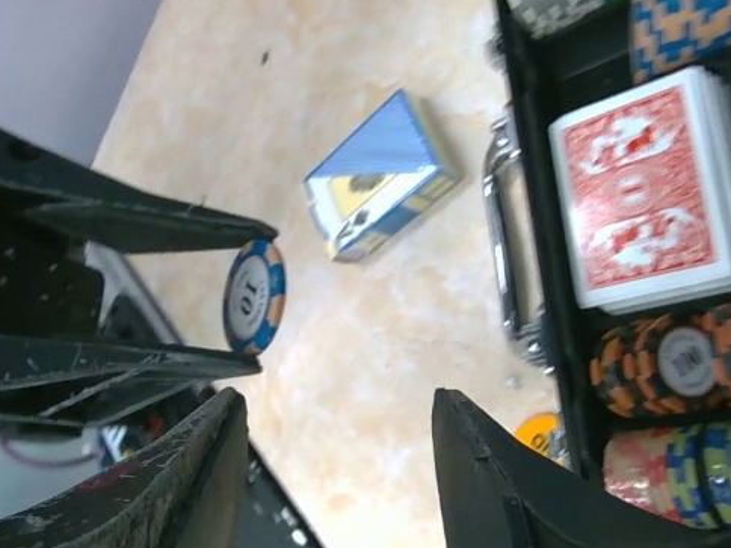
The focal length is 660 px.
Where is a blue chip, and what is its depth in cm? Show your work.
Pixel: (254, 283)
Edges: (255, 240), (255, 354)
Size in pixels = 354 - 240 = 114 px
Real size: about 3.8 cm
Depth = focal length * real size / size in pixels = 660 * 3.8 / 114 = 22.0 cm
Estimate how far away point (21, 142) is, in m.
0.199
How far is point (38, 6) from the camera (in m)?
0.609
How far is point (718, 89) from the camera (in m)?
0.266
